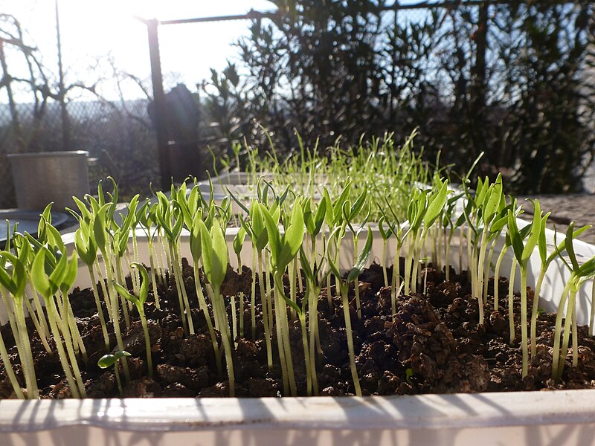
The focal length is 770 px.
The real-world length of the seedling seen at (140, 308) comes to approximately 4.7 centimeters.
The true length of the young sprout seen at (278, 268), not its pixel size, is 7.0 centimeters.
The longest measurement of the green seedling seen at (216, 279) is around 6.7 centimeters.
